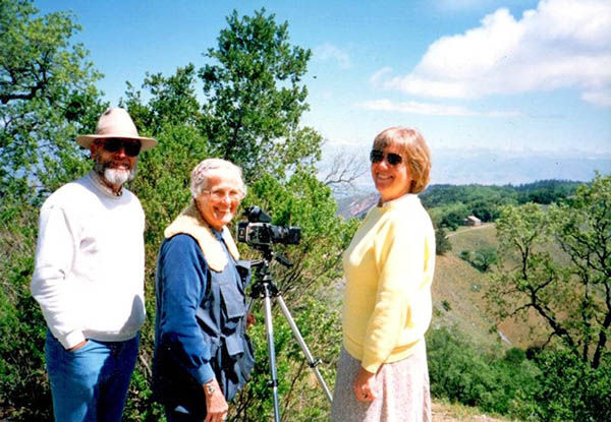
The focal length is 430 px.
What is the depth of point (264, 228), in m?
2.250
